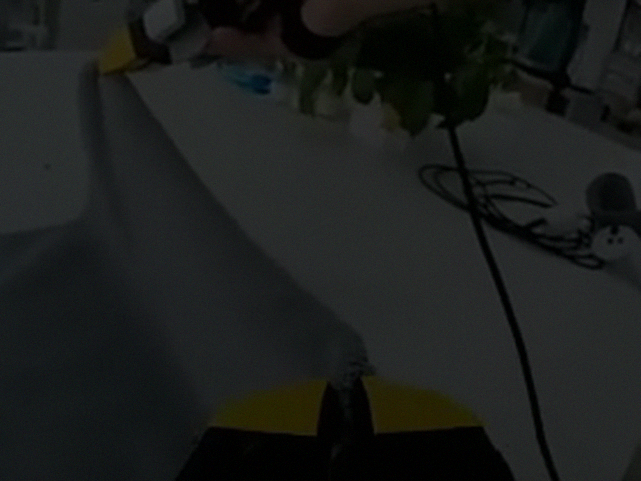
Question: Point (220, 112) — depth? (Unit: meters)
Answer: 0.783 m

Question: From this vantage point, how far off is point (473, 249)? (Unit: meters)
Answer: 0.558 m

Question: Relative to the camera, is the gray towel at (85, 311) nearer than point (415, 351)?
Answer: Yep

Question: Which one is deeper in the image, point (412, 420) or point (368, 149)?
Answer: Point (368, 149)

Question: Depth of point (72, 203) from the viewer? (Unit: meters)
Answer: 0.445 m

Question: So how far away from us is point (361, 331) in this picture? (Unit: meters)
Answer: 0.391 m

